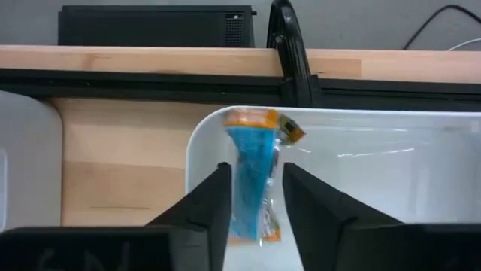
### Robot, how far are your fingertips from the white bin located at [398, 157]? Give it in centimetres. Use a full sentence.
The gap from the gripper tips to the white bin located at [398, 157] is around 13 centimetres.

